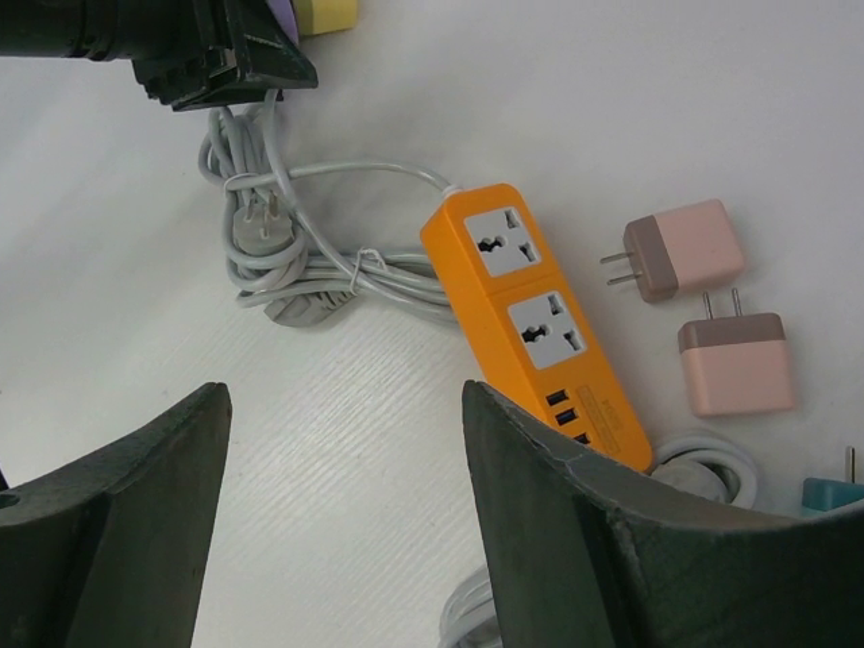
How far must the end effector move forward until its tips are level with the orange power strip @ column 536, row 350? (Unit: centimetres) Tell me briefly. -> The orange power strip @ column 536, row 350: 8.3 centimeters.
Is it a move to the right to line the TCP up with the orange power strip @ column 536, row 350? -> yep
